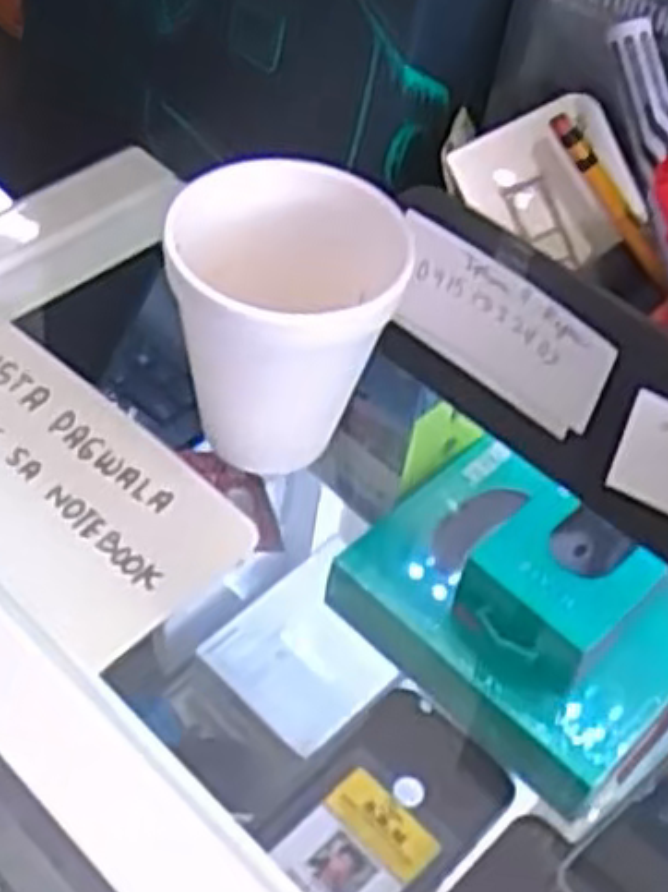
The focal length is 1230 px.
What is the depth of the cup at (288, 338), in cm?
41.6
